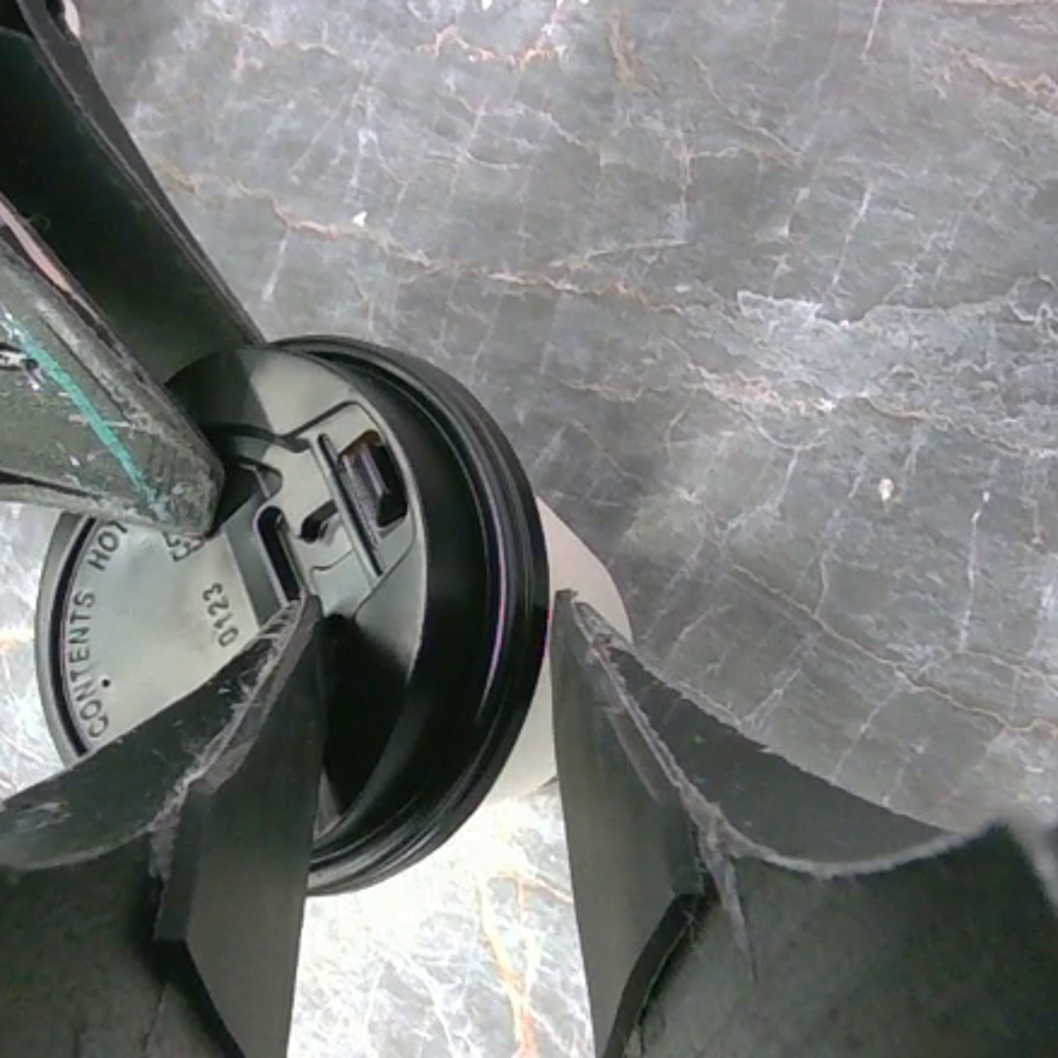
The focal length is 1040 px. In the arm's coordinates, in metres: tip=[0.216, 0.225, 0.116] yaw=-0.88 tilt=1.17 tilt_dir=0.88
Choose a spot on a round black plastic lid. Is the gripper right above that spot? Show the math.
Round black plastic lid: at (381, 514)
Where the gripper would land: (439, 624)
Offset right in the image ≈ -0.004 m
Offset up in the image ≈ 0.015 m
Image right, in the arm's axes = (cos(yaw), sin(yaw)) = (cos(-0.88), sin(-0.88)) = (0.637, -0.771)
Image up, in the arm's axes = (-sin(yaw), cos(yaw)) = (0.771, 0.637)
Move = offset right × image right + offset up × image up = -0.004 × (0.637, -0.771) + 0.015 × (0.771, 0.637) = (0.009, 0.013) m
New position = tip + move = (0.216, 0.225) + (0.009, 0.013) = (0.225, 0.238) m
Distance to move = √(0.009² + 0.013²) = 0.016 m
Lined up (within 0.02 m)? 0.016 < 0.02, so yes
